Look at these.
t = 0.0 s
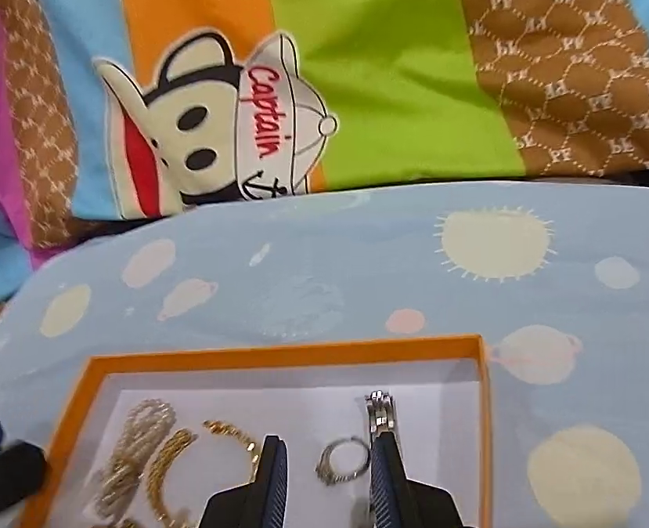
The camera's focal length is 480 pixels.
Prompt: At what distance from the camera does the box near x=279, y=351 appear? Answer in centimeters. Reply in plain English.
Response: From the viewpoint of this photo, the box near x=279, y=351 is 21.3 cm away.

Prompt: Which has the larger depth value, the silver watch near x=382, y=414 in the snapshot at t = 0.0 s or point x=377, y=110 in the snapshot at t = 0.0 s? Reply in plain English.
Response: Comparing how far the silver watch near x=382, y=414 in the snapshot at t = 0.0 s and point x=377, y=110 in the snapshot at t = 0.0 s are from the camera, the farther is point x=377, y=110 in the snapshot at t = 0.0 s.

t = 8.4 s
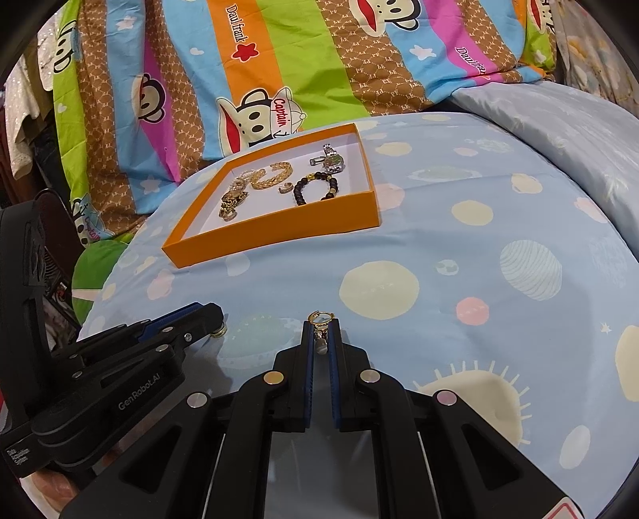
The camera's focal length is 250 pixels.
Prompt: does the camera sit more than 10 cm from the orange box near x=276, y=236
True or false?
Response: true

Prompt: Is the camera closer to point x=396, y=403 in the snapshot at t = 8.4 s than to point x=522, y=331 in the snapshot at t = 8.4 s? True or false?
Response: true

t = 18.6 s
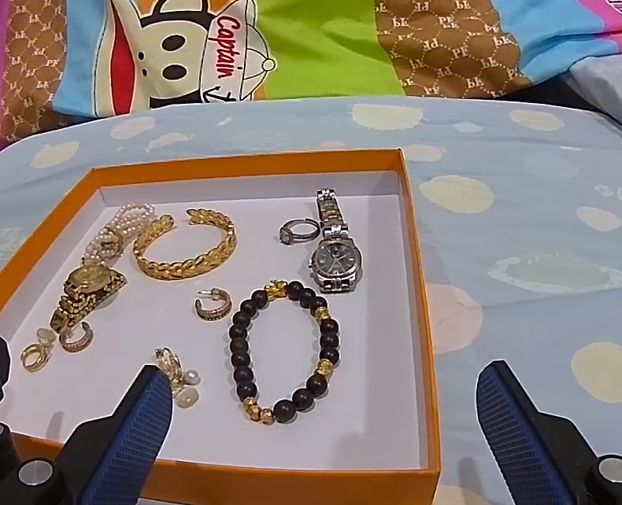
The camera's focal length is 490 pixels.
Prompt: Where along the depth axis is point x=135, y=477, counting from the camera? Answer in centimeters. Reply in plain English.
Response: Measured from the camera, point x=135, y=477 is 8.9 cm away.

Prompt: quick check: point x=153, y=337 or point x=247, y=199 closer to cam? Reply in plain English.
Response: Point x=153, y=337 and point x=247, y=199 differ in depth, and the closer of them is point x=153, y=337.

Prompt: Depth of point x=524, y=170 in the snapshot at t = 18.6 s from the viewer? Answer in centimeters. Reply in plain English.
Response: From the lens, point x=524, y=170 in the snapshot at t = 18.6 s is about 31.8 cm away.

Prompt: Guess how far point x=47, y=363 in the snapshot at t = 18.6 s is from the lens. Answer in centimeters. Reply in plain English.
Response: The photo places point x=47, y=363 in the snapshot at t = 18.6 s at a depth of 20.5 cm.

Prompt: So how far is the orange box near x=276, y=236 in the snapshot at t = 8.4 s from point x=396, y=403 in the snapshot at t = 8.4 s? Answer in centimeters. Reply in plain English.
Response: Point x=396, y=403 in the snapshot at t = 8.4 s lies at a distance from the orange box near x=276, y=236 in the snapshot at t = 8.4 s of about 15.9 cm.

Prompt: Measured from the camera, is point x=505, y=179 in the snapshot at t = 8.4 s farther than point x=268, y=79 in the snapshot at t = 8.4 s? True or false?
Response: false

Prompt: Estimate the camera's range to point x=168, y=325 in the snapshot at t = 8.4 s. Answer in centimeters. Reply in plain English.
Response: The depth of point x=168, y=325 in the snapshot at t = 8.4 s is 11.7 cm.

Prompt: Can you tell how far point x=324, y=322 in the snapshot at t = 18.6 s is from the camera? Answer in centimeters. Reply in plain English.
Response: Point x=324, y=322 in the snapshot at t = 18.6 s appears at a camera distance of 20.6 cm.

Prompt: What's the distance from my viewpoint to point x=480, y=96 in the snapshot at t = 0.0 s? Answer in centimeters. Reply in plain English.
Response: Looking through the camera, point x=480, y=96 in the snapshot at t = 0.0 s is about 34.7 cm away.

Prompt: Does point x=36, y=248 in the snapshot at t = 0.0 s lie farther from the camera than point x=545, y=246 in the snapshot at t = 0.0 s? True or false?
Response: true

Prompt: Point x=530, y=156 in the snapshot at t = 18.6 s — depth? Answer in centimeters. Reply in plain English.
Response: The range from the camera to point x=530, y=156 in the snapshot at t = 18.6 s is 33.7 cm.

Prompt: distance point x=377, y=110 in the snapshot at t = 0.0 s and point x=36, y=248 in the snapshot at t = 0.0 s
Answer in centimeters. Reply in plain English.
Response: Between point x=377, y=110 in the snapshot at t = 0.0 s and point x=36, y=248 in the snapshot at t = 0.0 s, the distance is 42.4 cm.

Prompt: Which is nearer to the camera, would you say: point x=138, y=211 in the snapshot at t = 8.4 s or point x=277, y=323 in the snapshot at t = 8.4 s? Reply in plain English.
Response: Of the two, point x=138, y=211 in the snapshot at t = 8.4 s and point x=277, y=323 in the snapshot at t = 8.4 s, the one nearest the camera is point x=277, y=323 in the snapshot at t = 8.4 s.

